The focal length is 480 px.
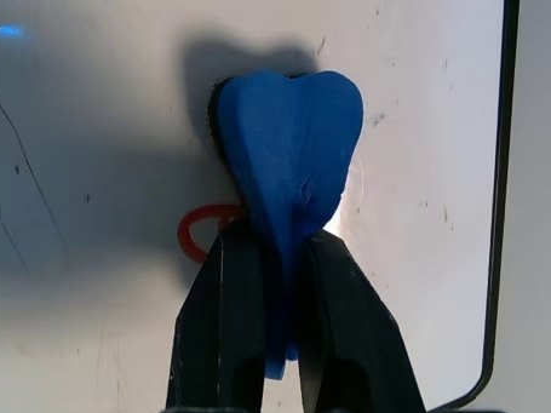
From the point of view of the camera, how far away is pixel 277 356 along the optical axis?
109 millimetres

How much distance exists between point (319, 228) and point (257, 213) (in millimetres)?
16

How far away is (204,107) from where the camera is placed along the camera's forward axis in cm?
12.2

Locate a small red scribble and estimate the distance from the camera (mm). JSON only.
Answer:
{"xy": [201, 231], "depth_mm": 132}

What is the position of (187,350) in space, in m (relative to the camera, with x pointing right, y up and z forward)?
(-0.015, -0.024, 0.078)

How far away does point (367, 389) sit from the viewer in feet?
0.24

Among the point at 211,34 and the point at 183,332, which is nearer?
the point at 183,332

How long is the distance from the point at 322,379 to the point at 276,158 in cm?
4.7

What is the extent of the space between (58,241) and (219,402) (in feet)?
0.21

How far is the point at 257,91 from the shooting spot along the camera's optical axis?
101mm

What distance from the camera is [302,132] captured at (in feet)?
0.35

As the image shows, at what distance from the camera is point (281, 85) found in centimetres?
10.3

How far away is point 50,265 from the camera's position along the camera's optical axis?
11.3 centimetres

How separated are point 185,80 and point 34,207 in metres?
0.05

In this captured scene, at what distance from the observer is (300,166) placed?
10.8cm

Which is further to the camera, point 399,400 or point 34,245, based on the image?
point 34,245

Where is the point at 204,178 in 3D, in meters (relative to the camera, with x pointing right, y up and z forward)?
(-0.019, 0.008, 0.128)

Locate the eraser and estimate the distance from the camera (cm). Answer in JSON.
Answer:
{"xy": [290, 162], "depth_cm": 10.6}
